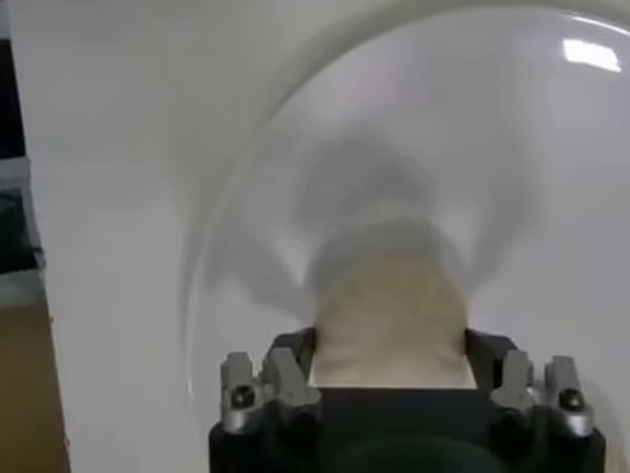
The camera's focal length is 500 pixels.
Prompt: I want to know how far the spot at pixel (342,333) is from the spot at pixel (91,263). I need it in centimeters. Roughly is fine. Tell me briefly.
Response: ~13 cm

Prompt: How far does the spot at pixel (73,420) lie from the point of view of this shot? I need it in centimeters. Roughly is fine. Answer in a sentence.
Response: It's about 26 cm away.

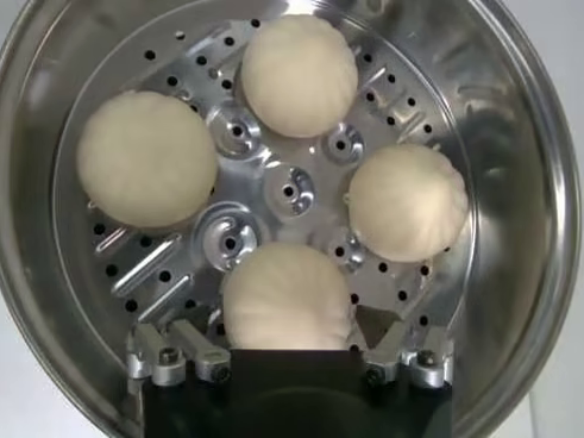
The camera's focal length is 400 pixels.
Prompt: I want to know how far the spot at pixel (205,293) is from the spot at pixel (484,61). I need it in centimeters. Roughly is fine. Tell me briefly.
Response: ~21 cm

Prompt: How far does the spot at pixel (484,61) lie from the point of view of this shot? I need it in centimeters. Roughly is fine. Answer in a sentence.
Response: It's about 24 cm away.

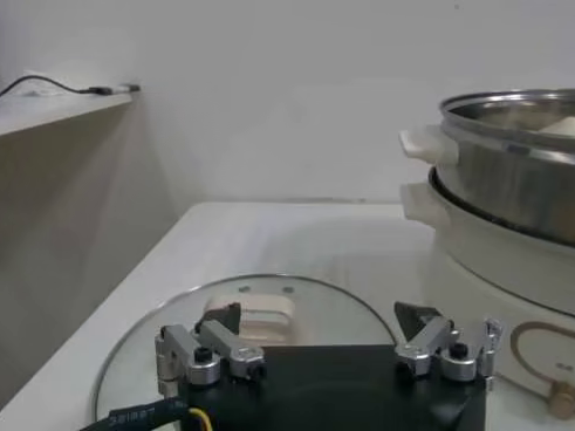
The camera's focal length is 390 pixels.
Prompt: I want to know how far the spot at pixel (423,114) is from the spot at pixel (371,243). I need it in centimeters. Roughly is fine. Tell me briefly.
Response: ~25 cm

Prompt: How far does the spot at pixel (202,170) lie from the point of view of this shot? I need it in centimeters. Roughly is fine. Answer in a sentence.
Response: It's about 77 cm away.

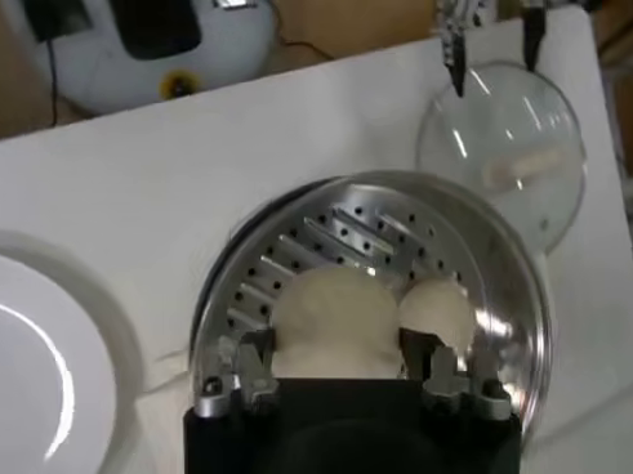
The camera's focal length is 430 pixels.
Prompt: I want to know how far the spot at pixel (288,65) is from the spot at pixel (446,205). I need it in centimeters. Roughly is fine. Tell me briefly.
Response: ~101 cm

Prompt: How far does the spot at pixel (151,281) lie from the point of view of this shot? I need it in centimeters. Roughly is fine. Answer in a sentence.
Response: It's about 47 cm away.

